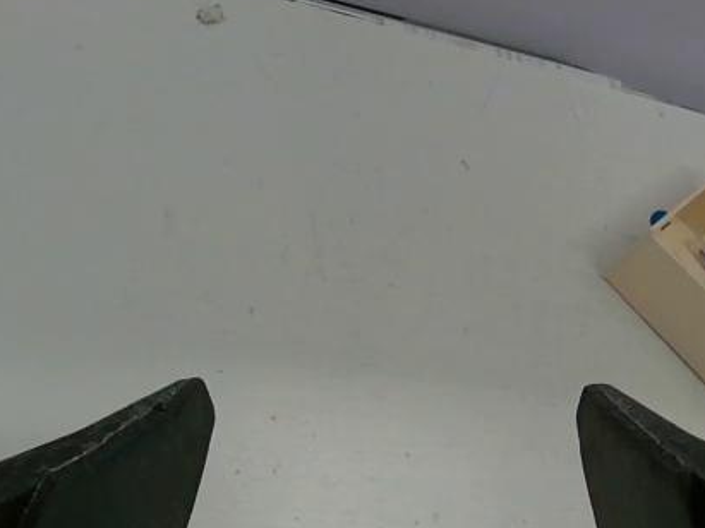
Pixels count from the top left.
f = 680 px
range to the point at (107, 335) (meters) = 0.45
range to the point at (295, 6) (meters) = 0.68
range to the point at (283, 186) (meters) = 0.56
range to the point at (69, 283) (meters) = 0.46
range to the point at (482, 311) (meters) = 0.54
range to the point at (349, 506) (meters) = 0.42
